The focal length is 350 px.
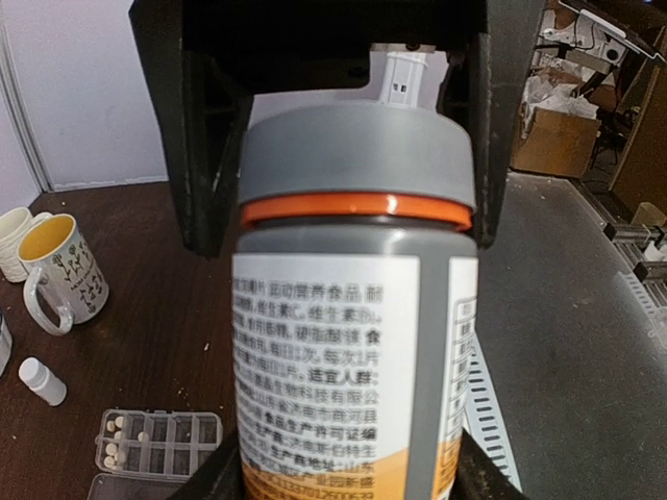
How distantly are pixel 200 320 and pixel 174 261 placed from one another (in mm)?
119

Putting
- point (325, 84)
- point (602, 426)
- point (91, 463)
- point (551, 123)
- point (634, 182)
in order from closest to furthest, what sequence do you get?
point (325, 84) < point (91, 463) < point (602, 426) < point (551, 123) < point (634, 182)

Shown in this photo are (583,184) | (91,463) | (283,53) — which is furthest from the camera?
(583,184)

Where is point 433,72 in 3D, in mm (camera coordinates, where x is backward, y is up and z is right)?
(-577, 352, 168)

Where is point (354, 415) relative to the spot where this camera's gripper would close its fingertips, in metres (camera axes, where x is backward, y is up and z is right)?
(0.042, 0.029, 0.001)

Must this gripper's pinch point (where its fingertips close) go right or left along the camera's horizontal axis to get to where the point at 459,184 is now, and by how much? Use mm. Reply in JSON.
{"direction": "right", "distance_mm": 19}

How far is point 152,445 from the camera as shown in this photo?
273 mm

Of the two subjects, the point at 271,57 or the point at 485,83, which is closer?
the point at 485,83

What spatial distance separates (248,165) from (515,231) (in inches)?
22.72

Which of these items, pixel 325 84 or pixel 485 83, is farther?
pixel 325 84

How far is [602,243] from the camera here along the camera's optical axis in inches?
21.34

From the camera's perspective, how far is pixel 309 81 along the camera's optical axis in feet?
0.41

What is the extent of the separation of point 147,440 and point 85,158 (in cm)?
65.6

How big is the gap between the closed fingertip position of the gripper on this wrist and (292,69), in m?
0.13

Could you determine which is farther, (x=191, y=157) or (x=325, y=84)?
(x=325, y=84)

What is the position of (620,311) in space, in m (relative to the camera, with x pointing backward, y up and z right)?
(-0.421, -0.079, 0.428)

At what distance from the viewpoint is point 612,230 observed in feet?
1.80

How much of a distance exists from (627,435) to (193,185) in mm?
478

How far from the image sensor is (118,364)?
335 mm

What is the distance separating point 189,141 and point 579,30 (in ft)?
2.59

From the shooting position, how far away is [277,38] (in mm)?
97

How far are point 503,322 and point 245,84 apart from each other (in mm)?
401

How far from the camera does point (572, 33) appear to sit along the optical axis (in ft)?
1.61

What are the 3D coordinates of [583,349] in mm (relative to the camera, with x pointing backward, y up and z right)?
(-374, -115, 313)

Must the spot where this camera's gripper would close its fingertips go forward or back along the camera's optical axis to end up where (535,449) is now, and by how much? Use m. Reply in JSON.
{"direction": "forward", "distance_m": 0.193}

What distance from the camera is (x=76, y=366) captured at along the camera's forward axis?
1.058ft

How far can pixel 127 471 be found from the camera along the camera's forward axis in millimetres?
248
